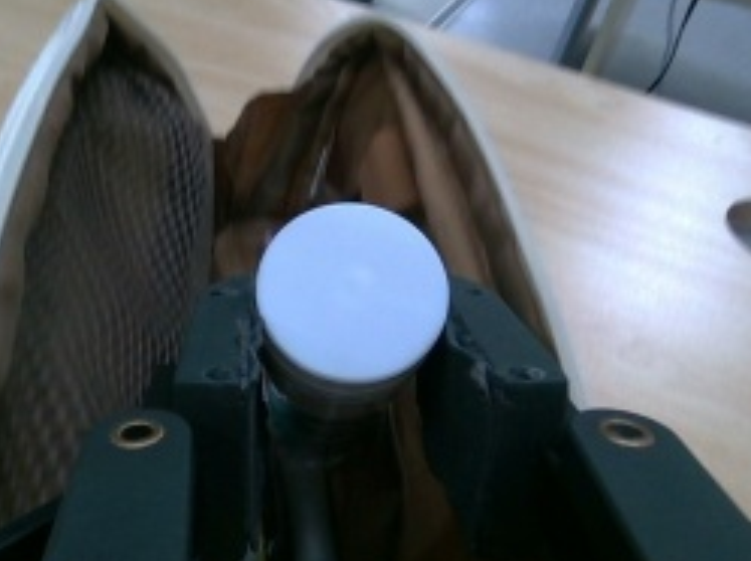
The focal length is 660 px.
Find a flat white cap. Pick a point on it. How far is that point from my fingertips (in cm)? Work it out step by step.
Where the fingertips would meet: pixel (339, 327), depth ≈ 11.2 cm
Flat white cap: pixel (351, 291), depth ≈ 8.7 cm
Ahead = object depth - fingertip depth = 8.7 - 11.2 = -2.5 cm
Right of the fingertips ≈ 0.0 cm
Down from the fingertips ≈ -0.6 cm
Total distance = √(ahead² + right² + down²) = √((-2.5)² + 0.0² + (-0.6)²) = 2.6 cm
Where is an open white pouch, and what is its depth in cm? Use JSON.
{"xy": [4, 272], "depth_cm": 9.8}
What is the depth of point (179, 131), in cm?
19.0
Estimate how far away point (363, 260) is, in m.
0.089
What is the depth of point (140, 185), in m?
0.177
